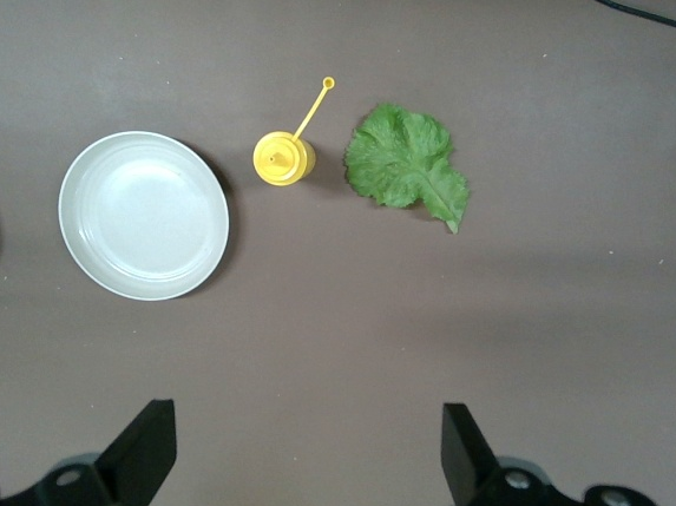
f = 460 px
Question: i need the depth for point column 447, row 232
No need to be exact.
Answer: It's roughly 22 in from the lens.

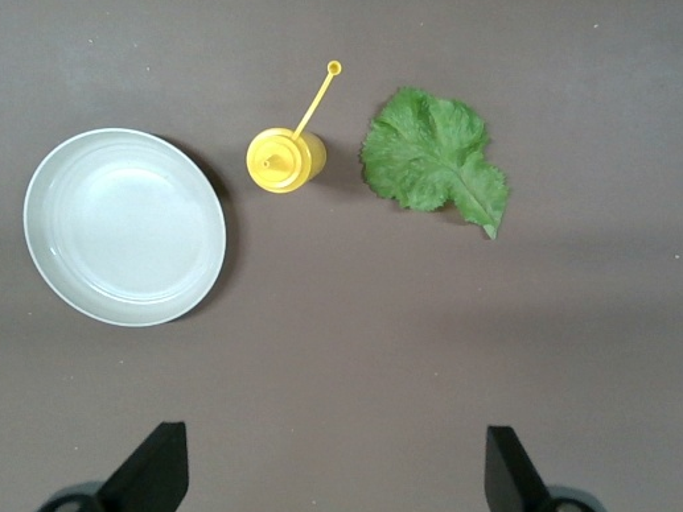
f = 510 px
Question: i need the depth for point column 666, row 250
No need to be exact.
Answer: It's roughly 20 in from the lens.

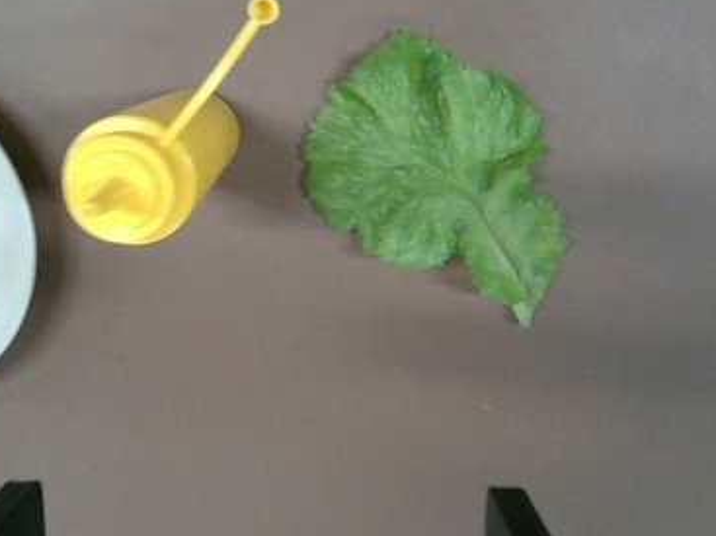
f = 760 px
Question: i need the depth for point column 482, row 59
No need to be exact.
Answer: It's roughly 15 in from the lens.

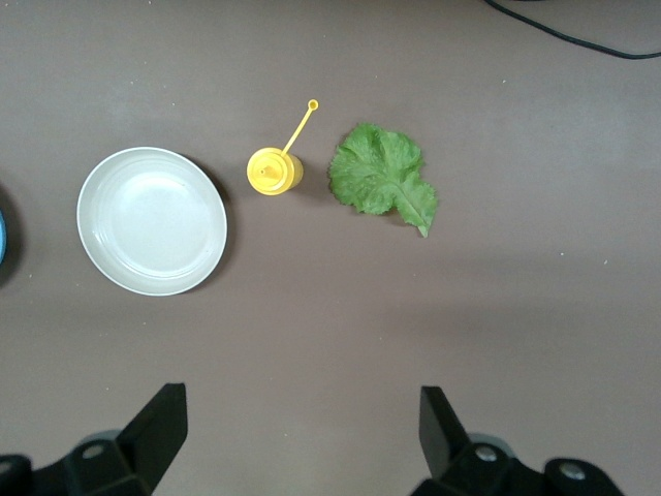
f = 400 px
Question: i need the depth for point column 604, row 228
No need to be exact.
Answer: It's roughly 22 in from the lens.

